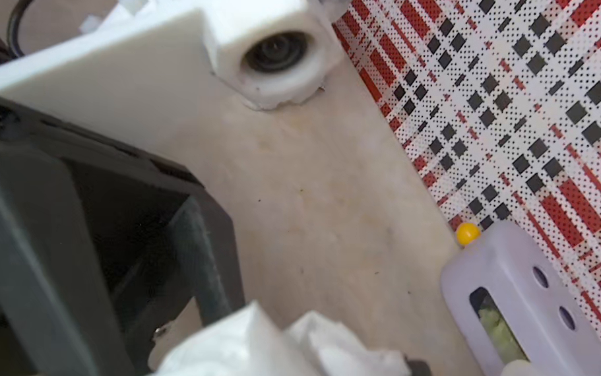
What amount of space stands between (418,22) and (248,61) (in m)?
0.610

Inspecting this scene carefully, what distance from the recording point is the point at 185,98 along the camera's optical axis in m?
0.153

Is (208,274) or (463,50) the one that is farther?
(463,50)

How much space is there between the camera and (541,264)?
49.7cm

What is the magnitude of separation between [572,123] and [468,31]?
0.642ft

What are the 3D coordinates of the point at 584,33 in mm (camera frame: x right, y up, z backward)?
(340, 173, -462)

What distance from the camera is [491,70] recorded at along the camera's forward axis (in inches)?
22.66

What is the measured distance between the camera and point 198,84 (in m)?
0.149

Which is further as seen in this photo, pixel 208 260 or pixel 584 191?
pixel 584 191

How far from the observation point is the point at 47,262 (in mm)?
98

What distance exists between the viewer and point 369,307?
0.505 m

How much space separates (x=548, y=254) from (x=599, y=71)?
23.5 cm

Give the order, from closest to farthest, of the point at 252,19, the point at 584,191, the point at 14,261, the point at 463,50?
1. the point at 14,261
2. the point at 252,19
3. the point at 584,191
4. the point at 463,50

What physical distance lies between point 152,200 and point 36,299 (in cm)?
5.4

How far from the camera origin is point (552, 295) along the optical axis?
0.473 meters

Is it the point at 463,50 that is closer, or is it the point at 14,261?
the point at 14,261

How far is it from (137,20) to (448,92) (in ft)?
1.940

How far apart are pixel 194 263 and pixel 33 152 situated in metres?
0.060

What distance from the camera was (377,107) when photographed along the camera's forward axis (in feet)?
2.382

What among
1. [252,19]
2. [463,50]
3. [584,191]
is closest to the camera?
[252,19]

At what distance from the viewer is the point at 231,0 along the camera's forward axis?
12.2cm

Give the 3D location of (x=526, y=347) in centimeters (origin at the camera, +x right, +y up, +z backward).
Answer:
(24.6, -16.2, -45.4)

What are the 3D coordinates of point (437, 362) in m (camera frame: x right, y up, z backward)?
(0.160, -0.184, -0.501)
